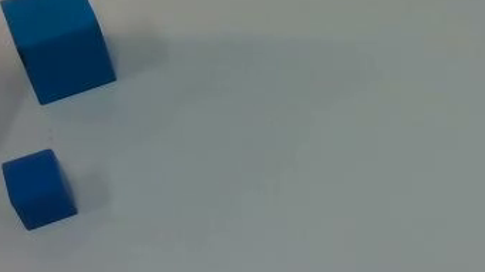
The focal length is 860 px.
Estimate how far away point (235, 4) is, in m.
0.60
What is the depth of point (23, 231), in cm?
48.3
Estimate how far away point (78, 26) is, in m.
0.52
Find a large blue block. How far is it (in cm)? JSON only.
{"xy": [57, 40], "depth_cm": 51.3}
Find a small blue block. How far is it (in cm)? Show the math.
Position in the image: (39, 187)
Edges: (27, 155), (49, 222)
Size in pixels = sqrt((49 - 27)^2 + (222 - 155)^2) = 71 px
Physical size ≈ 3.9 cm
Depth = focal length * physical size / size in pixels = 860 * 3.9 / 71 = 47.2 cm
